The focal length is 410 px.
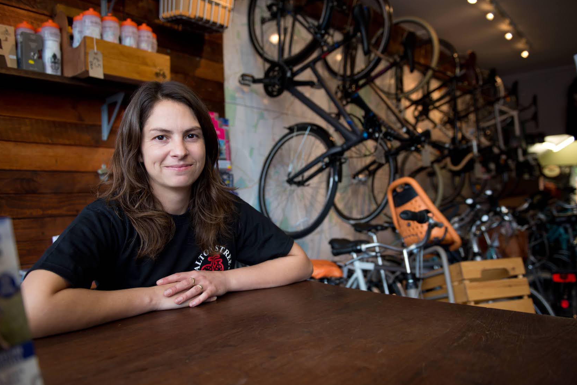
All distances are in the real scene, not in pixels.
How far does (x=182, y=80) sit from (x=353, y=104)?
1724mm

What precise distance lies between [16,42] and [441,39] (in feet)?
15.0

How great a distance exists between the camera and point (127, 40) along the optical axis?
193 cm

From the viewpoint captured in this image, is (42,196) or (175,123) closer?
(175,123)

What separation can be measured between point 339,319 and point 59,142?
1.71 m

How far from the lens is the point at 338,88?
3385 millimetres

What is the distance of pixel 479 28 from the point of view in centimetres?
514

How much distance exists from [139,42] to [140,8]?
0.44 metres

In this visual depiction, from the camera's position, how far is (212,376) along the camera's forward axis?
54 centimetres

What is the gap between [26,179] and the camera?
72.5 inches

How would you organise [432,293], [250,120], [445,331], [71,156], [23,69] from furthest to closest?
[250,120], [432,293], [71,156], [23,69], [445,331]

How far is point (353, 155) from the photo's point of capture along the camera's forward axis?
3845 mm

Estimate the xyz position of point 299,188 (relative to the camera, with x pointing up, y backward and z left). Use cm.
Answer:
(3, -331, -9)

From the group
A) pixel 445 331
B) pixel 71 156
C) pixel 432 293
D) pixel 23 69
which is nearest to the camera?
pixel 445 331

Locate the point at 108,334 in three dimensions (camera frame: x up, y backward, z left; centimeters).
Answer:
(-26, -77, 33)

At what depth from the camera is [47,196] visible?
1904mm

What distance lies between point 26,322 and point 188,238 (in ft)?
3.19

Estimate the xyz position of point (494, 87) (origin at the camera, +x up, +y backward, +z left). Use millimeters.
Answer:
(1370, -5393, -2697)

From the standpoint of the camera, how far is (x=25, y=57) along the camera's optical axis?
5.44 ft

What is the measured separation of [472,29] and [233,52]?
367cm

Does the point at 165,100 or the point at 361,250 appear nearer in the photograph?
the point at 165,100

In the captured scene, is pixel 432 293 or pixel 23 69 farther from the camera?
pixel 432 293

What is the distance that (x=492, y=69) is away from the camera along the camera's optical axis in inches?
200
